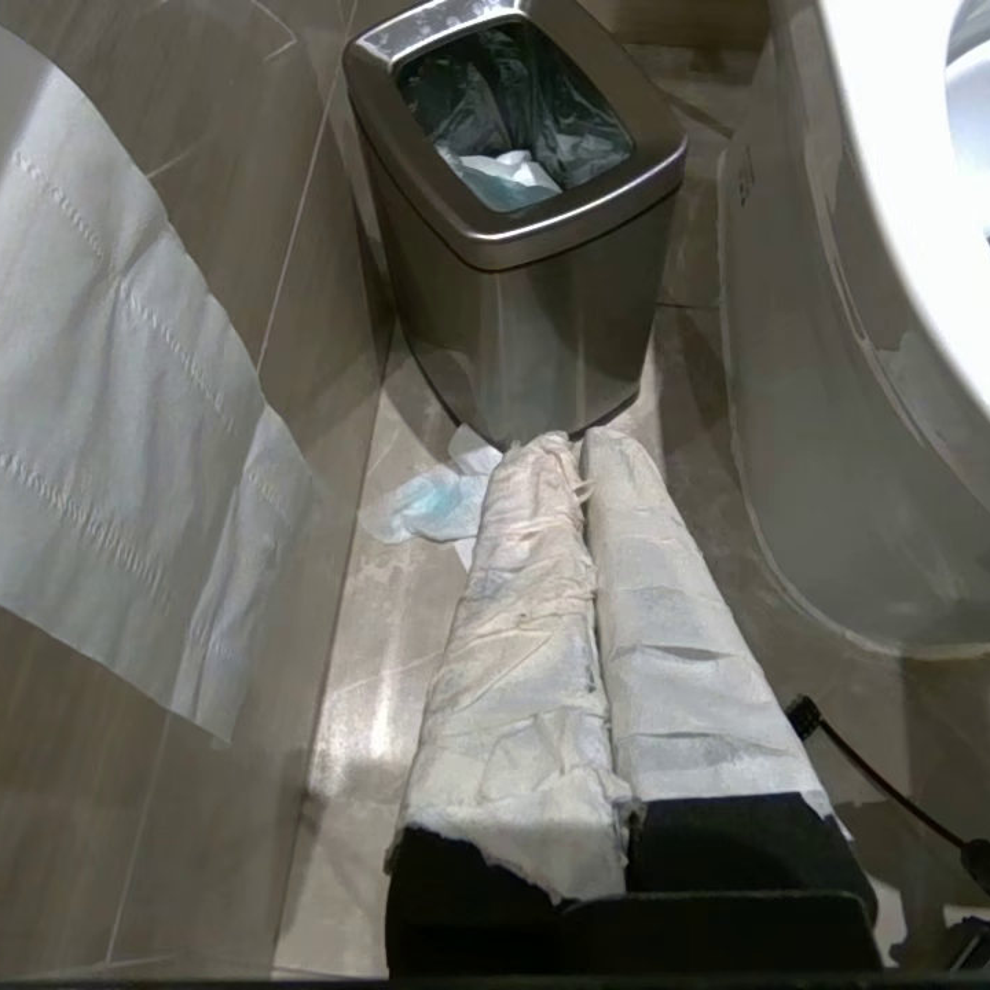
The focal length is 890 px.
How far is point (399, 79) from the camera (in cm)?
62.8
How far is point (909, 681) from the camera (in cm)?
72.9
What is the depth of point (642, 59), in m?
1.040
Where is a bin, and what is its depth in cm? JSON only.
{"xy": [484, 77], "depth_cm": 68.1}
